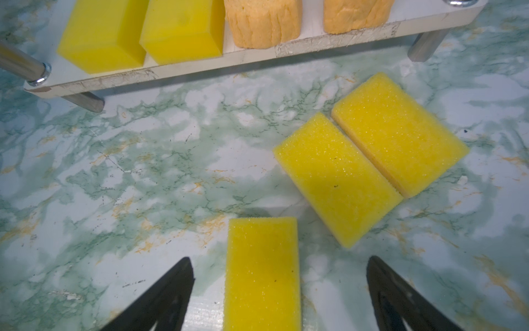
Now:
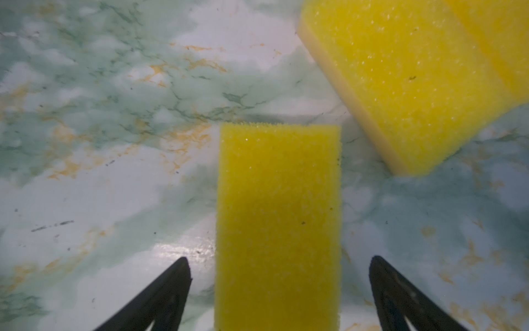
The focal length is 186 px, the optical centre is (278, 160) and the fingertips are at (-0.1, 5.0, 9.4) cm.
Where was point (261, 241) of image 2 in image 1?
[250, 293]
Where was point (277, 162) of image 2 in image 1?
[260, 241]
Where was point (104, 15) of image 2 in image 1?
[173, 157]
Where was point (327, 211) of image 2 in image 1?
[290, 273]
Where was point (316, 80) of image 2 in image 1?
[287, 184]
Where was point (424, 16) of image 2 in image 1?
[340, 150]
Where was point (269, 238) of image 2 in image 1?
[255, 291]
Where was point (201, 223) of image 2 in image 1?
[217, 281]
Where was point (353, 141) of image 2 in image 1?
[312, 222]
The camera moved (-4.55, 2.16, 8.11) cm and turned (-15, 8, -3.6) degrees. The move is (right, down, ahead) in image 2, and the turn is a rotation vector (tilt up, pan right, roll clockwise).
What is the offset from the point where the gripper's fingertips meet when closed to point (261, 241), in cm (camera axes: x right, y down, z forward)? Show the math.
In image 1: (250, 293)
Lens distortion: small
Without the rotation = (250, 293) rotated by (15, -8, 3.6) degrees = (222, 230)
Shift in x = 222 - 261 = -39 px
Pixels from centre = 222 - 278 = -56 px
Depth = (focal length * move right - pixels from centre * move ahead) / shift = (186 * (-4.55) - (-56) * 8.11) / (-39) = (-846.3 - (-454.16)) / (-39) = -392.14 / (-39) = 10.1 cm
Right of the camera ~ -0.9 cm
Down from the camera ~ 4.2 cm
From the fingertips = (right, down, depth) - fingertips = (-0.9, 4.2, 10.1) - (-0.1, 5.0, 9.4) = (-0.8, -0.8, 0.7) cm
Between the fingers? maybe
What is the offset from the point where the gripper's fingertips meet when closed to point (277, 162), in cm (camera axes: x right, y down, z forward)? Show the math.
In image 1: (260, 241)
Lens distortion: small
Without the rotation = (260, 241) rotated by (15, -8, 3.6) degrees = (232, 187)
Shift in x = 232 - 277 = -45 px
Pixels from centre = 232 - 278 = -46 px
Depth = (focal length * move right - pixels from centre * move ahead) / shift = (186 * (-4.55) - (-46) * 8.11) / (-45) = (-846.3 - (-373.06)) / (-45) = -473.24 / (-45) = 10.5 cm
Right of the camera = (x - centre x) * depth / focal length = (277 - 278) * 10.5 / 186 = -0.1 cm
Down from the camera = (y - centre y) * depth / focal length = (162 - 160) * 10.5 / 186 = 0.1 cm
From the fingertips = (right, down, depth) - fingertips = (-0.1, 0.1, 10.5) - (-0.1, 5.0, 9.4) = (0.0, -4.9, 1.1) cm
Between the fingers? no
